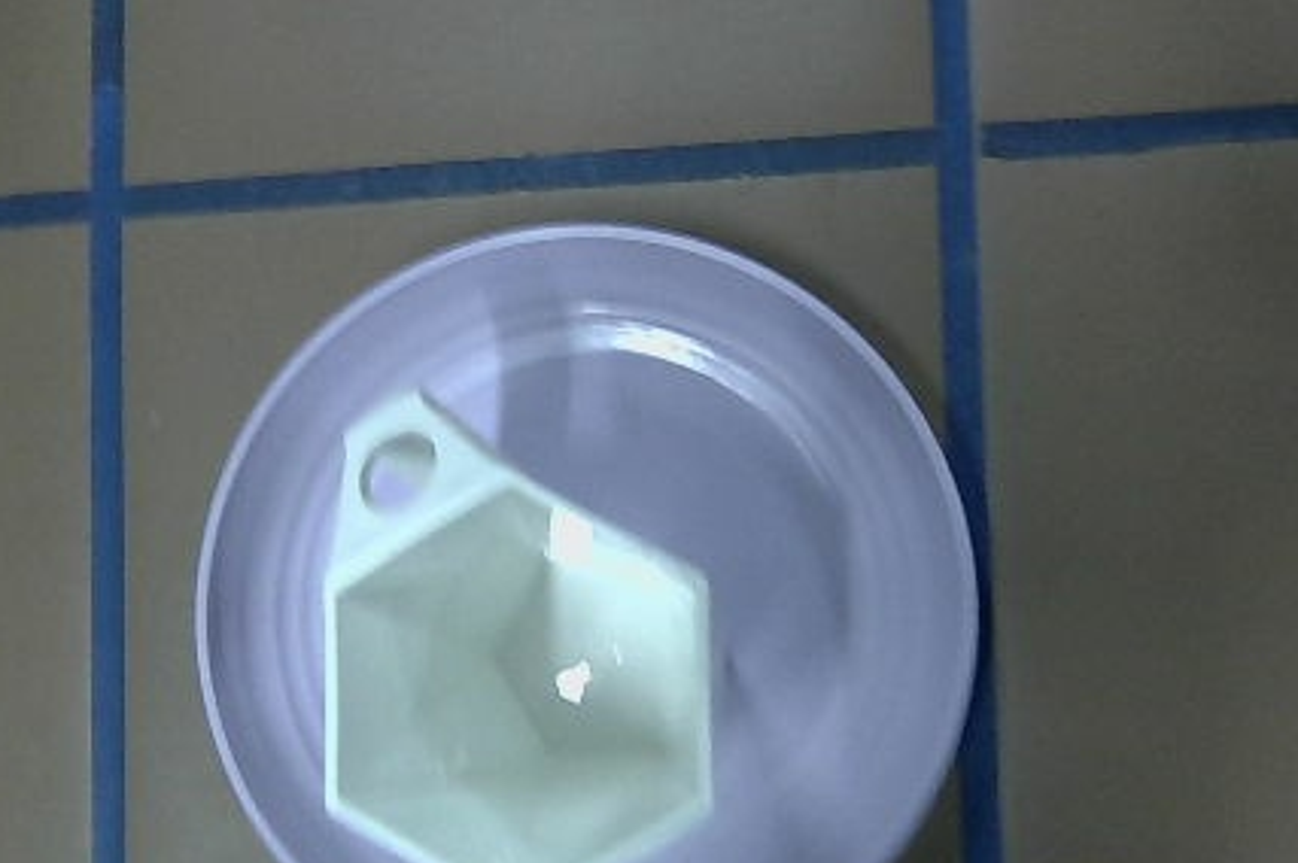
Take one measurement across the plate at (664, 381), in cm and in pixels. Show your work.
Actual size ≈ 20.3 cm
Opposite edges: (199, 616), (974, 616)
Size in the image = 974 - 199 = 775 px
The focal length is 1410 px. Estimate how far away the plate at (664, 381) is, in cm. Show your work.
Depth = focal length · actual size / size in the image = 1410 · 20.3 / 775 = 36.9 cm
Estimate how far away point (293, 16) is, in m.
0.404
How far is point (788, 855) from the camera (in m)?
0.363
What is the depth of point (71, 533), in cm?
40.5
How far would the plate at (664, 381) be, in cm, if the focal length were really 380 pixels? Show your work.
Depth = focal length · actual size / size in the image = 380 · 20.3 / 775 = 10.0 cm
